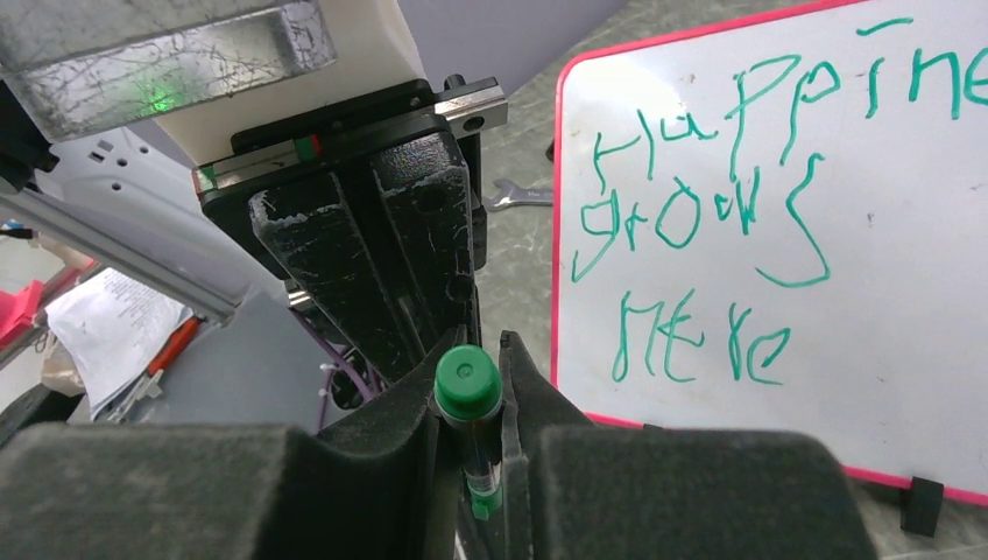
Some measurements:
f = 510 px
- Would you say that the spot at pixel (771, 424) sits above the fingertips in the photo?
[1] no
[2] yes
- 1
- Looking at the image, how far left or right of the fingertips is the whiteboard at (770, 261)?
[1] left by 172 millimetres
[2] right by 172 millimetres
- 2
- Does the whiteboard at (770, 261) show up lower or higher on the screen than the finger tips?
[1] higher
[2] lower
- 1
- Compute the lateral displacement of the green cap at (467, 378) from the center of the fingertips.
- Left by 1 millimetre
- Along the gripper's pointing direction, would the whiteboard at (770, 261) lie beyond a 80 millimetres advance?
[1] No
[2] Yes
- 2
